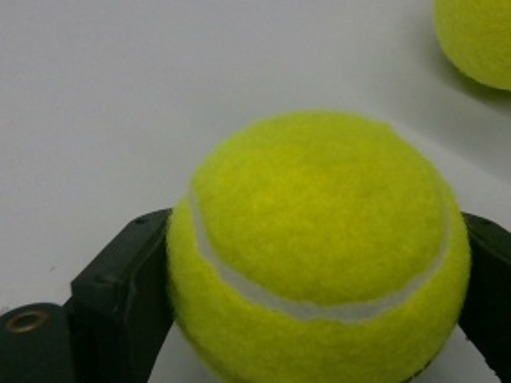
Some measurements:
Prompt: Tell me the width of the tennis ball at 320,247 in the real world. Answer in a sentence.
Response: From the image, the width of the tennis ball at 320,247 is estimated at 57mm.

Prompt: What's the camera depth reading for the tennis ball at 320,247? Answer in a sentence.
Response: The camera is separated from the tennis ball at 320,247 by 66mm.

